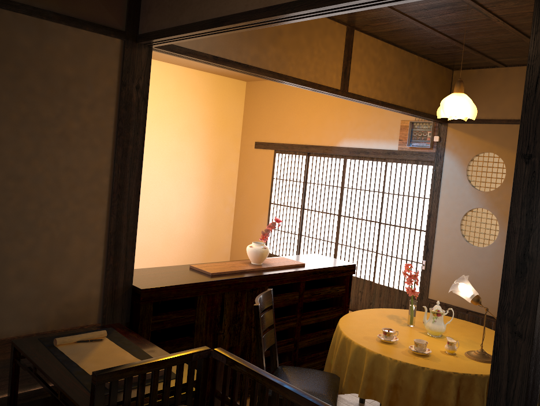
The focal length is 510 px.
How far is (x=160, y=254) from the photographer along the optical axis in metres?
7.51

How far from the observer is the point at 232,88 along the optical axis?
8.04 meters

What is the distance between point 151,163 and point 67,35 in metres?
4.51

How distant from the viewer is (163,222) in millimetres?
7478

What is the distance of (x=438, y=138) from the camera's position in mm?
5769

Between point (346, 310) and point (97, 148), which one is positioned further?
point (346, 310)

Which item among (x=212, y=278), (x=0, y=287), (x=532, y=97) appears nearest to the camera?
(x=532, y=97)

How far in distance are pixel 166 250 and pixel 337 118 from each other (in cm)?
313

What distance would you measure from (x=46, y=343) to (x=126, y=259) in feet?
2.23

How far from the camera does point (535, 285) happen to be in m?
1.42

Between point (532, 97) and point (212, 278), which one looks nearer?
point (532, 97)

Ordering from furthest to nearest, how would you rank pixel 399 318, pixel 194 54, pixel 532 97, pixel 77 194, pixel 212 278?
1. pixel 399 318
2. pixel 212 278
3. pixel 194 54
4. pixel 77 194
5. pixel 532 97

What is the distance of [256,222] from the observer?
799cm

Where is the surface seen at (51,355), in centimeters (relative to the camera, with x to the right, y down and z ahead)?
(-106, 74, 253)

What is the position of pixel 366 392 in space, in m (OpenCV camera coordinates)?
(0.60, 1.18, 3.23)

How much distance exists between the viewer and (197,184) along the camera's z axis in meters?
7.80

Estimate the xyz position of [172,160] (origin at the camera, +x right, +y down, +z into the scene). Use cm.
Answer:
(-142, -62, 744)

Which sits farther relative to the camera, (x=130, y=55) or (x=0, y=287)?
(x=130, y=55)

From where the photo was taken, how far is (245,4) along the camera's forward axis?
2.33 metres

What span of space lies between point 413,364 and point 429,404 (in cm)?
24

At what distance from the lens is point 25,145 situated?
2.68 metres

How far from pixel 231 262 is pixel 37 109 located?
1935 mm

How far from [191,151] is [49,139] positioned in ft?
16.1
